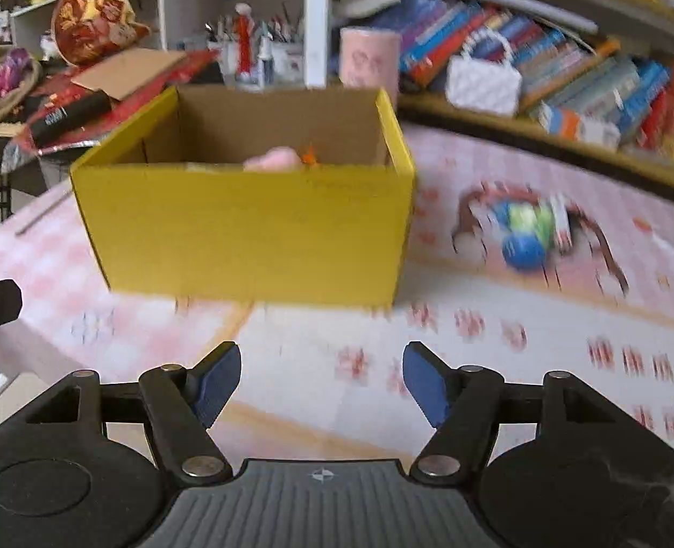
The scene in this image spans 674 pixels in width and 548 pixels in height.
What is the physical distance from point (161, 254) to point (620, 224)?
1.836 feet

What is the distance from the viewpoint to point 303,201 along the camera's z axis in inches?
9.95

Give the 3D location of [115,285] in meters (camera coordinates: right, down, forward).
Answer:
(-0.189, 0.012, 0.307)

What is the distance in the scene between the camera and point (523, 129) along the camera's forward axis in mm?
609

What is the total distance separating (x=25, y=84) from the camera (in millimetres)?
737

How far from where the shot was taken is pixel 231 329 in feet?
0.966

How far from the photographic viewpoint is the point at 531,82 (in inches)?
23.83

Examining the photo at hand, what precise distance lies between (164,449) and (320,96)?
414 mm

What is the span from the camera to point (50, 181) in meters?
1.210

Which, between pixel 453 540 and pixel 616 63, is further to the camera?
pixel 616 63

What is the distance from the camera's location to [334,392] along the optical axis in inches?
10.26

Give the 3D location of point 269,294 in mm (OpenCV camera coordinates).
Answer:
(-52, 16, 307)

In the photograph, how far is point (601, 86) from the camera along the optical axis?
56.1cm

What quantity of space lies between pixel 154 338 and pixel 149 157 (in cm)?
18.8

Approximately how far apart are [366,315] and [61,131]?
0.628 metres

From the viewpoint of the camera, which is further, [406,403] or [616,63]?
[616,63]

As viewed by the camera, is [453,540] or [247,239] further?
[247,239]

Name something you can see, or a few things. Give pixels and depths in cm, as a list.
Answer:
- bookshelves (577, 42): 53.9 cm
